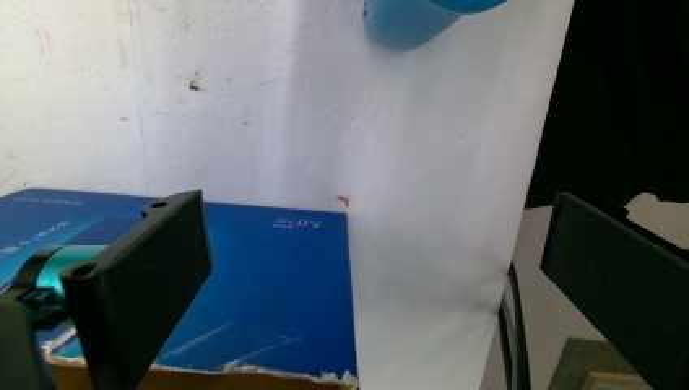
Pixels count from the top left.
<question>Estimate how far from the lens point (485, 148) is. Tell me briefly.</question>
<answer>Estimated at 26.7cm.</answer>
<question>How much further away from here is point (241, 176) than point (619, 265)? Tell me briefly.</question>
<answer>19.5cm.</answer>
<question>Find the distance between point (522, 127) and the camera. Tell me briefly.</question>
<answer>26.3cm or so.</answer>
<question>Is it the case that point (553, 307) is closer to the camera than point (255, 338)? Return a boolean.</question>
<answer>false</answer>
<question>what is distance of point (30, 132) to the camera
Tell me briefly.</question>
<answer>25.7cm.</answer>
